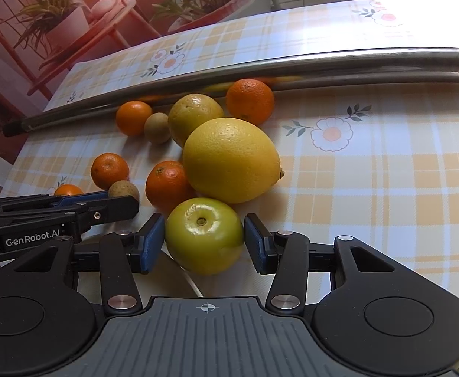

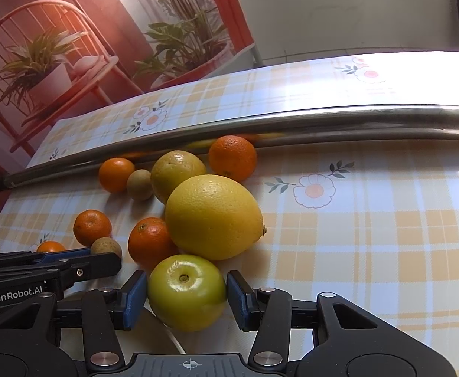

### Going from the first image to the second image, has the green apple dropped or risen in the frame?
Dropped

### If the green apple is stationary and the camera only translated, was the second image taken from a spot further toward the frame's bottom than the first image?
No

